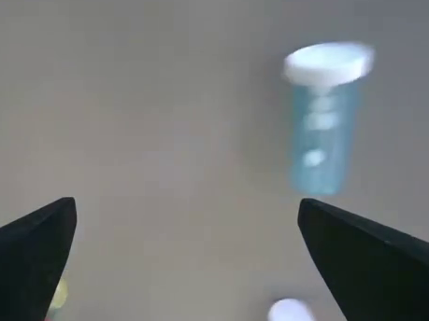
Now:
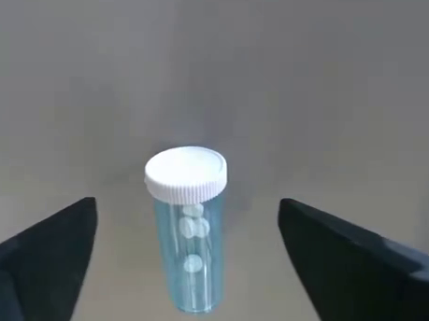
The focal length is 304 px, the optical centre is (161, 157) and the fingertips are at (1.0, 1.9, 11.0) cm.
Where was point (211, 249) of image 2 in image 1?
[340, 137]
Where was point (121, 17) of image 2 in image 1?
out of view
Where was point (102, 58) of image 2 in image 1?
out of view
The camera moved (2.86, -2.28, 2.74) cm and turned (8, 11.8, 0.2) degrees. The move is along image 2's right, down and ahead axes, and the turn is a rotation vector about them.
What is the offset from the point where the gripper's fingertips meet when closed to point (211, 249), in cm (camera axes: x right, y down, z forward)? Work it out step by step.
In image 1: (340, 137)
Lens distortion: small
With the camera's turn undone = (340, 137) rotated by (-8, -11.8, -0.2) degrees = (264, 179)
Disparity in y = 179 − 249 = -70 px
Pixels from centre = 179 − 157 = 22 px
Depth = (focal length × move down − pixels from centre × move ahead) / disparity = (304 × (-2.28) − 22 × 2.74) / (-70) = (-693.12 − 60.28) / (-70) = -753.4 / (-70) = 10.8 cm
Right of the camera = (x − centre x) × depth / focal length = (211 − 161) × 10.8 / 304 = 1.8 cm
Down from the camera = (y − centre y) × depth / focal length = (249 − 157) × 10.8 / 304 = 3.3 cm
Offset = (right, down, depth) − fingertips = (1.8, 3.3, 10.8) − (1.0, 1.9, 11.0) = (0.8, 1.4, -0.2) cm
Would closing now pinch that exact spot? maybe
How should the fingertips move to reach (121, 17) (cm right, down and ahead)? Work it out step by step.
In image 1: out of view, so can't triangulate
Depth by eye ≈ 9.6 cm
Right of the camera = (x − centre x) × depth / focal length = (121 − 161) × 9.6 / 304 = -1.3 cm
Down from the camera = (y − centre y) × depth / focal length = (17 − 157) × 9.6 / 304 = -4.4 cm
Offset = (right, down, depth) − fingertips = (-1.3, -4.4, 9.6) − (1.0, 1.9, 11.0) = (-2.3, -6.3, -1.4) cm
Would closing now pinch that exact spot? no
